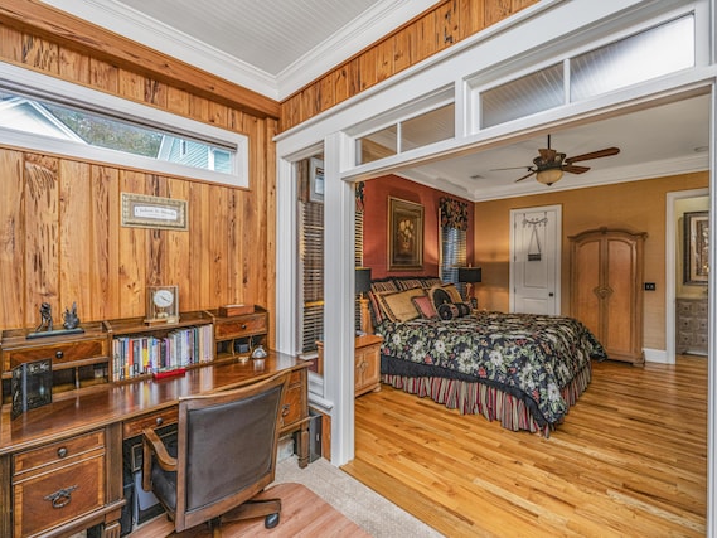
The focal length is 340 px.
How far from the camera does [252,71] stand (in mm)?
2766

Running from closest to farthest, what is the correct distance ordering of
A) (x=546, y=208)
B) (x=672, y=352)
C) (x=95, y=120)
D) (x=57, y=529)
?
(x=57, y=529)
(x=95, y=120)
(x=672, y=352)
(x=546, y=208)

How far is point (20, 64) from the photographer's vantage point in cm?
198

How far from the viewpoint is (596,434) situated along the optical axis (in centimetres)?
274

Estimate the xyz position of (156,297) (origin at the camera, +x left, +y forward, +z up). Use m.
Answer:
(1.31, 2.31, -0.19)

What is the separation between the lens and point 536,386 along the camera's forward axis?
9.08 feet

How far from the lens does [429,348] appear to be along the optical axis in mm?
3534

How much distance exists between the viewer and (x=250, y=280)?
294 cm

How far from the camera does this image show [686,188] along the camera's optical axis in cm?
442

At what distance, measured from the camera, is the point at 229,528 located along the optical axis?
1.79 metres

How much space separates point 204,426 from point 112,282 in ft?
4.59

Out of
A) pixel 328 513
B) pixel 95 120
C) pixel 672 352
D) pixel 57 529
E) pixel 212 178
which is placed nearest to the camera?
pixel 57 529

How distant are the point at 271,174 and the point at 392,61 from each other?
1432 millimetres

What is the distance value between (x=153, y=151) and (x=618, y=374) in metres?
5.51

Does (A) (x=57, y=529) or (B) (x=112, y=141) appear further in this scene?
(B) (x=112, y=141)

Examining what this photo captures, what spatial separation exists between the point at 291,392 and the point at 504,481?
152 centimetres

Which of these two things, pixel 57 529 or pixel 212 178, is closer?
pixel 57 529

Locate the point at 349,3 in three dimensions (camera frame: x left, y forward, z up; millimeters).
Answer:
(47, 2058, 1593)

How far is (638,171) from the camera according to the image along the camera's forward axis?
15.5 feet

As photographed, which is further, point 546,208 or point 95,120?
point 546,208

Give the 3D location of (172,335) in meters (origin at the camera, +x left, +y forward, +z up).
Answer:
(1.19, 2.27, -0.43)

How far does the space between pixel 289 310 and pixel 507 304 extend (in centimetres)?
455

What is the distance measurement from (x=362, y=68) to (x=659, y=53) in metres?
1.57
